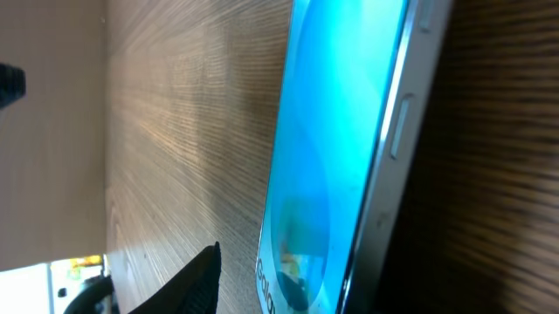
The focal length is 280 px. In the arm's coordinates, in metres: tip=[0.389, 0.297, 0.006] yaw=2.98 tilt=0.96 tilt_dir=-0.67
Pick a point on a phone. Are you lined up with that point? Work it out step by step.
Phone: at (363, 44)
Where the gripper would land if it went straight down: (280, 258)
Gap right in the picture ≈ 0.036 m
Gap up in the picture ≈ 0.061 m
Picture right, in the arm's axes = (cos(yaw), sin(yaw)) = (cos(2.98), sin(2.98)) = (-0.987, 0.161)
Picture up, in the arm's axes = (-sin(yaw), cos(yaw)) = (-0.161, -0.987)
Move = gap right * picture right + gap up * picture up = 0.036 * (-0.987, 0.161) + 0.061 * (-0.161, -0.987) = (-0.045, -0.054) m
Target = tip + move = (0.389, 0.297) + (-0.045, -0.054) = (0.344, 0.243) m
Length of the move = sqrt((-0.045)^2 + (-0.054)^2) = 0.070 m
Lined up (within 0.02 m)? 0.070 >= 0.02, so no
